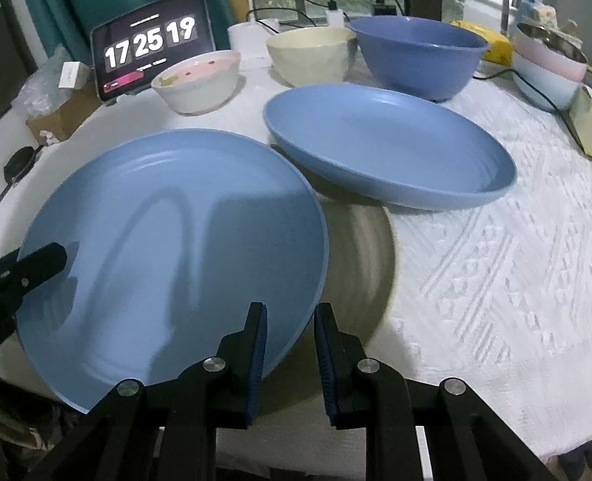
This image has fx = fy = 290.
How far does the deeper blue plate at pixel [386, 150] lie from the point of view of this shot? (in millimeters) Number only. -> 216
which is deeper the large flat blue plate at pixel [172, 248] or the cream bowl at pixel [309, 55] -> cream bowl
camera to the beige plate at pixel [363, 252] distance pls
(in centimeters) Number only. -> 16.4
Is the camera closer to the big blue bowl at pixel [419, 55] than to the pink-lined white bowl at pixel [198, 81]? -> yes
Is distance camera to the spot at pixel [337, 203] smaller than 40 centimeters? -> yes
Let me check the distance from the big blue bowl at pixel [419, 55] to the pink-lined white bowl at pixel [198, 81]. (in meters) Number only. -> 0.234
